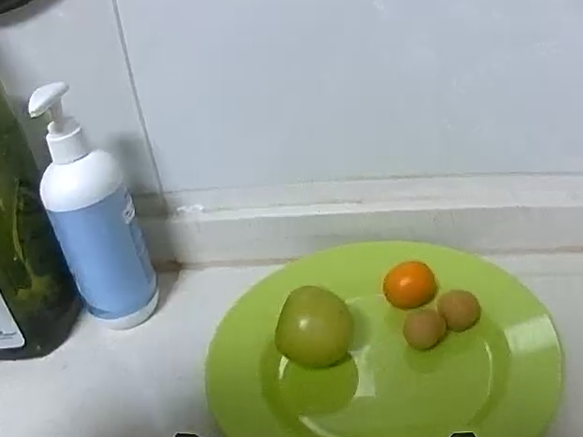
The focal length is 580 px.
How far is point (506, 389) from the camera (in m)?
0.328
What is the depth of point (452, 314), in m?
0.371
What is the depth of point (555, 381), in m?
0.318
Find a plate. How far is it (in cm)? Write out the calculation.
Location: (359, 431)
Opposite edges: (206, 373), (562, 373)
Size in the image = 562 - 206 = 356 px
True size: about 21.7 cm
Depth = focal length * true size / size in the image = 580 * 21.7 / 356 = 35.4 cm
